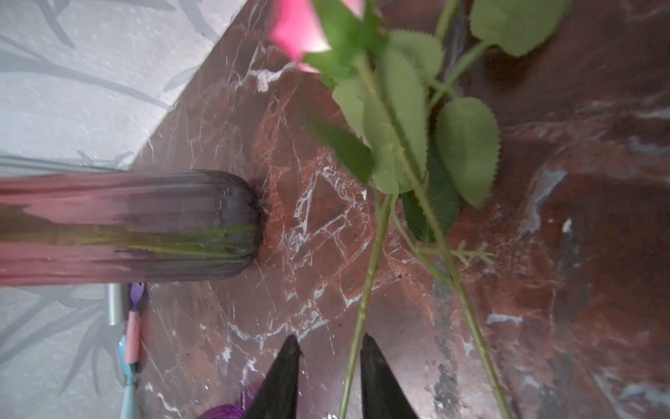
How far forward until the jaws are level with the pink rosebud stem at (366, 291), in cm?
That'd be 6.1 centimeters.

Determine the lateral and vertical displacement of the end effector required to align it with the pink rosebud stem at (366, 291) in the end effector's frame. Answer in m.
Move 0.026 meters to the right and 0.032 meters down.

